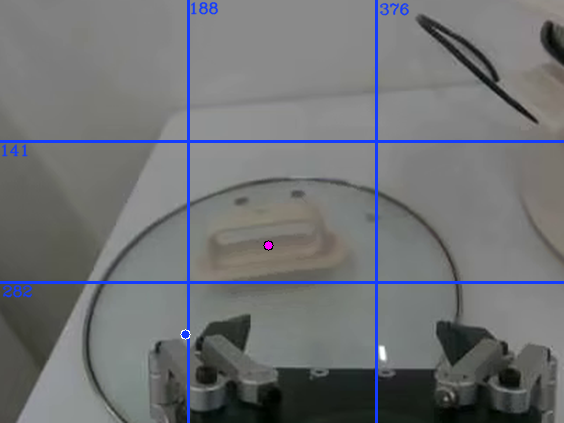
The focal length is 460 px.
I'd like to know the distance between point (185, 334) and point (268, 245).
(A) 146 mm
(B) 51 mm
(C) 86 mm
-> (C)
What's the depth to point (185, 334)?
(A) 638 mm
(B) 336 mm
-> (B)
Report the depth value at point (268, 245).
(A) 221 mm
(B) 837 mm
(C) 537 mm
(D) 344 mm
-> (D)
